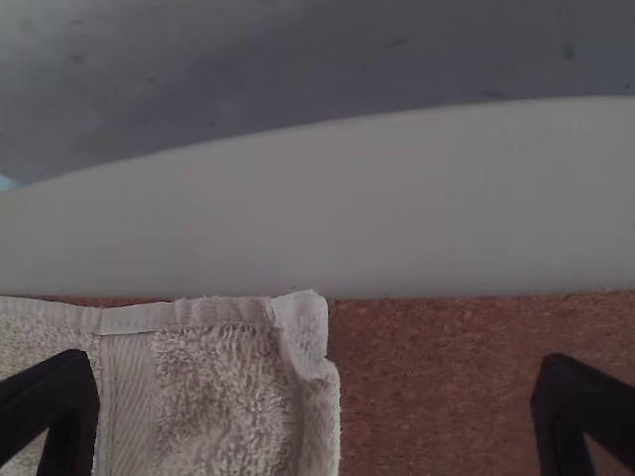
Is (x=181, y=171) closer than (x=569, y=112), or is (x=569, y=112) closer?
(x=569, y=112)

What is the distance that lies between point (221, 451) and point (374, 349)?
0.057 meters

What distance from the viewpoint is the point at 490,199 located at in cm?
15.1

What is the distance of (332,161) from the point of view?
0.173 meters

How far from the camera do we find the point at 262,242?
0.174 meters

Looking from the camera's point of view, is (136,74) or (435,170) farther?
(136,74)

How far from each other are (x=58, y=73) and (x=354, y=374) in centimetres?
63.9

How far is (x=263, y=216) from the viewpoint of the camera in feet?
0.580

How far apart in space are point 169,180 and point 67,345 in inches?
3.03

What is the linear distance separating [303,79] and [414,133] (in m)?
0.474

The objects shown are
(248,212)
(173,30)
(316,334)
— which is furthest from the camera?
(173,30)

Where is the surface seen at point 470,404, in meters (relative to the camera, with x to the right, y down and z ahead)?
(0.037, 0.040, 0.131)

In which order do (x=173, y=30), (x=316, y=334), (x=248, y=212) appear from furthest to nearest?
1. (x=173, y=30)
2. (x=248, y=212)
3. (x=316, y=334)

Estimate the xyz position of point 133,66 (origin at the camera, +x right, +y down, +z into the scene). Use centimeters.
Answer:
(-23.5, -22.5, 60.0)

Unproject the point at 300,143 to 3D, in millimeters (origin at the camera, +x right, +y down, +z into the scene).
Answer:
(-8, -36, 179)

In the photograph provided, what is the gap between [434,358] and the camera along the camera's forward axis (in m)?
0.138

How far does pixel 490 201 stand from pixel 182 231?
0.105 meters

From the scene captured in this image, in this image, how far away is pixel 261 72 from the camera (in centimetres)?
60.1

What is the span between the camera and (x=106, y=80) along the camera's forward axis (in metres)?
0.624

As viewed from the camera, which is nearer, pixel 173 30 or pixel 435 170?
pixel 435 170

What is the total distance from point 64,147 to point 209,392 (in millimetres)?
755

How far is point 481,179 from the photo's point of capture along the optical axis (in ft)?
0.504

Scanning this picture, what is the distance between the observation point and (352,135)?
17.3 cm
